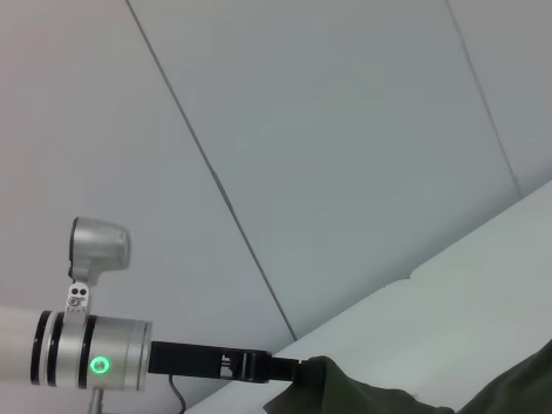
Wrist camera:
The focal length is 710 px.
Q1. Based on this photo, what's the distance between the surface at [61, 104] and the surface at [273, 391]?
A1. About 38.6 centimeters.

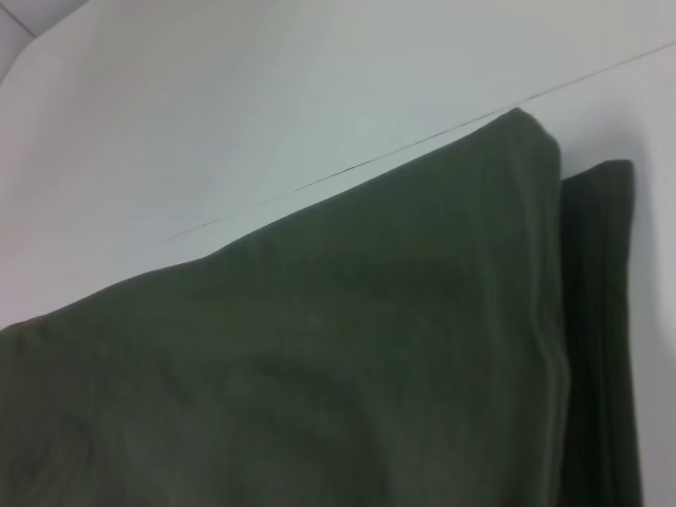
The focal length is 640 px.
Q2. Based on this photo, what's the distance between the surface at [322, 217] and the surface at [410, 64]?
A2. About 12.7 centimeters.

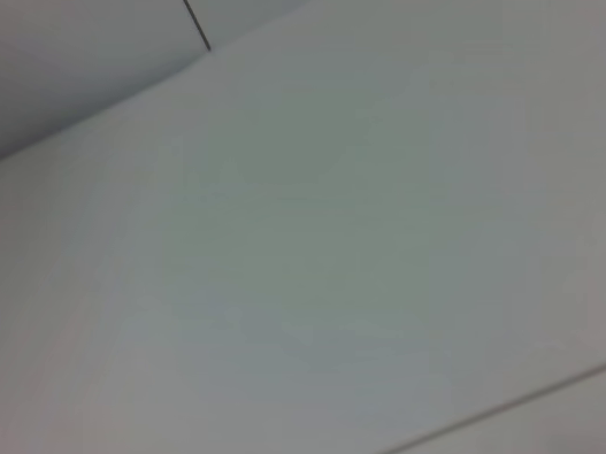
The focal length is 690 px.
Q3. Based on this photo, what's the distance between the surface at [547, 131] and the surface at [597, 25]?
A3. About 12.6 centimeters.

